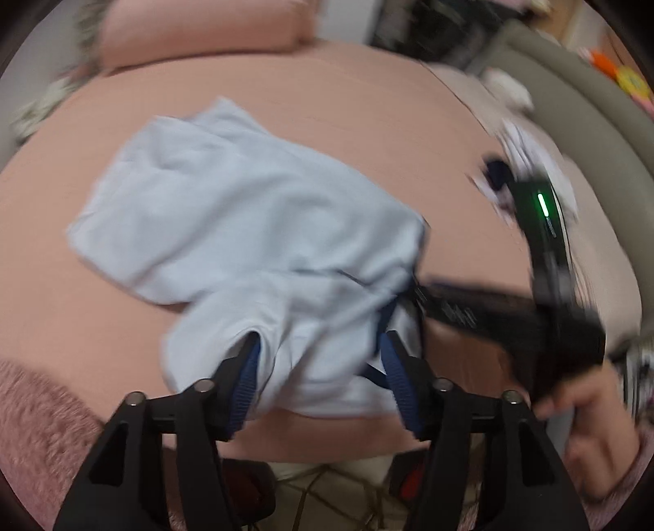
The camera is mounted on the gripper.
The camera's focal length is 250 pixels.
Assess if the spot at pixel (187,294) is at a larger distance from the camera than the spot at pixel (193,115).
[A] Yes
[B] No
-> [B] No
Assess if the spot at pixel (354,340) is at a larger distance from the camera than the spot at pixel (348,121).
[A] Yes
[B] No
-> [B] No
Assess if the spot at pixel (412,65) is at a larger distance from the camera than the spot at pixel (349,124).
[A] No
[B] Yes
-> [B] Yes
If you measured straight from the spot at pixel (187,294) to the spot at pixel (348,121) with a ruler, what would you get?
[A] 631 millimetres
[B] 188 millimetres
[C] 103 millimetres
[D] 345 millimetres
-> [D] 345 millimetres
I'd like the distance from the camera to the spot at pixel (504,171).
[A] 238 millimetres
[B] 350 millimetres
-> [B] 350 millimetres
